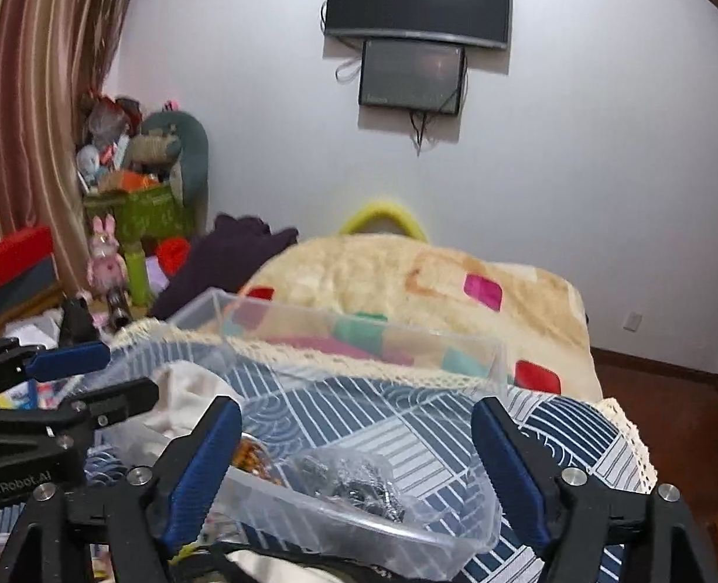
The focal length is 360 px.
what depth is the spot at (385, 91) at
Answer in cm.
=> 126.5 centimetres, roughly.
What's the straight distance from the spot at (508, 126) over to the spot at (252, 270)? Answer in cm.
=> Around 114.4 centimetres.
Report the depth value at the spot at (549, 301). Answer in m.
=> Depth: 0.715 metres.
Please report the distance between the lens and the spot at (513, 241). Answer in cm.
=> It's about 144.9 centimetres away.
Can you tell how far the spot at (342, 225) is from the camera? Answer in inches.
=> I'd say 63.8 inches.
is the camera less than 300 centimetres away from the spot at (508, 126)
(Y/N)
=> Y
